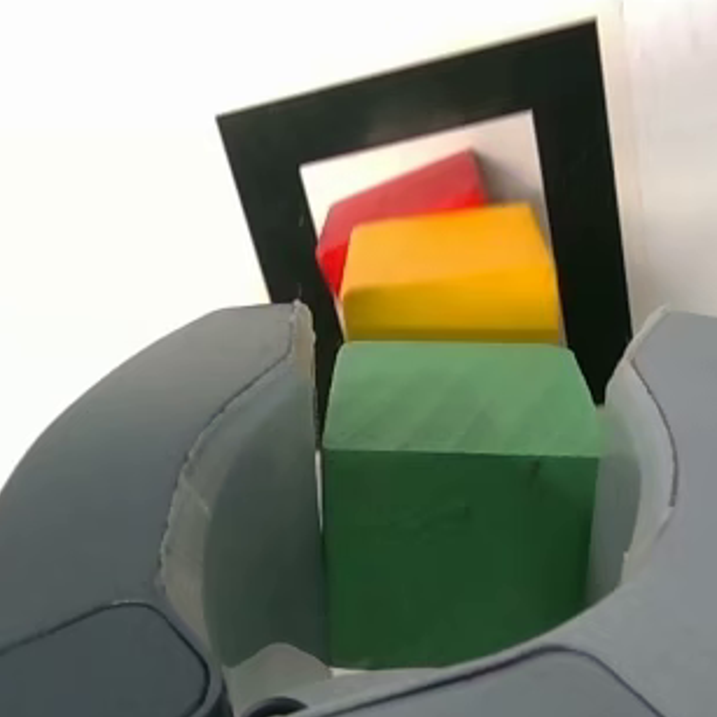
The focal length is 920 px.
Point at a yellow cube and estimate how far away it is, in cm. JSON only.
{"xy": [451, 276], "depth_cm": 16.9}
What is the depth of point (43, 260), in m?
0.26
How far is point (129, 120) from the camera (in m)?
0.24
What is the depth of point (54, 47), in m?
0.23
